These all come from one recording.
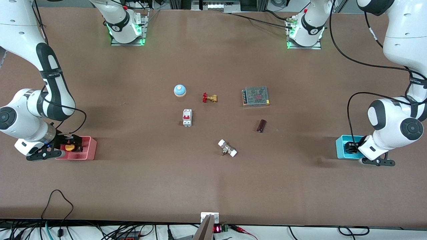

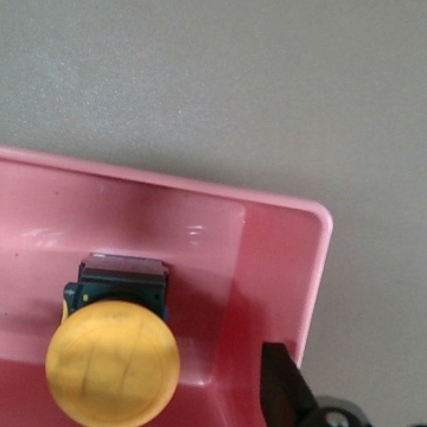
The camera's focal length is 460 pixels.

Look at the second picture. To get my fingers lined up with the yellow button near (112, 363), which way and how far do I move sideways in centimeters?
0.3 centimeters left.
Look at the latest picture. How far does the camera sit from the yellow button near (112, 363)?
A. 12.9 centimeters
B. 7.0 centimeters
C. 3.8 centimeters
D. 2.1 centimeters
A
